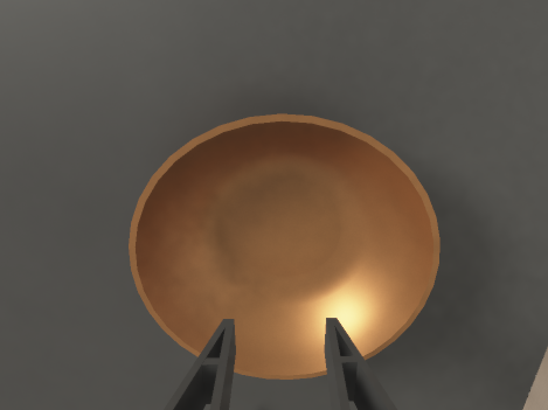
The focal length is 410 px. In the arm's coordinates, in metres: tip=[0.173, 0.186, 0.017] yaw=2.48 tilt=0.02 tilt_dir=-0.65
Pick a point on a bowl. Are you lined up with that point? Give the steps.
Bowl: at (284, 242)
Spot straight below the gripper: (283, 235)
Error right in the image ≈ 0.001 m
Error up in the image ≈ -0.005 m
Image right, in the arm's axes = (cos(yaw), sin(yaw)) = (cos(2.48), sin(2.48)) = (-0.789, 0.614)
Image up, in the arm's axes = (-sin(yaw), cos(yaw)) = (-0.614, -0.789)
Move = error right · image right + error up · image up = 0.001 · (-0.789, 0.614) + (-0.005) · (-0.614, -0.789) = (0.002, 0.005) m
Target = tip + move = (0.173, 0.186) + (0.002, 0.005) = (0.175, 0.191) m
Length of the move = √(0.002² + 0.005²) = 0.005 m
Lined up (within 0.02 m)? 0.005 < 0.02, so yes
